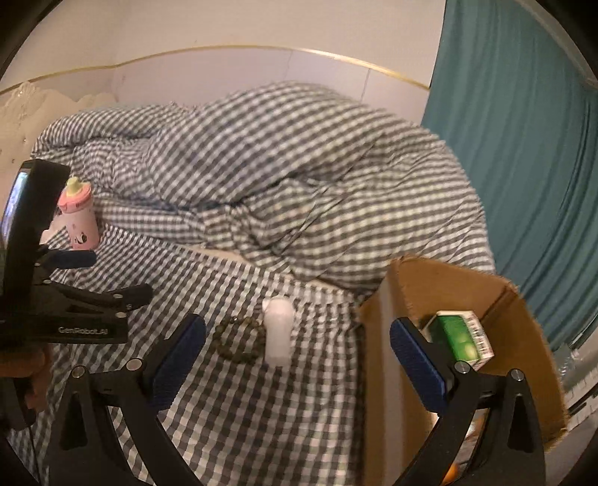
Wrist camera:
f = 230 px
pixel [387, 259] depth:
34 cm.
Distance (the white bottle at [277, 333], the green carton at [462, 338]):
25 cm.
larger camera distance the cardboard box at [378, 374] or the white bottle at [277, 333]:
The white bottle.
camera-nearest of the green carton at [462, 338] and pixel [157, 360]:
Pixel [157, 360].
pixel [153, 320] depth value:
28 cm.
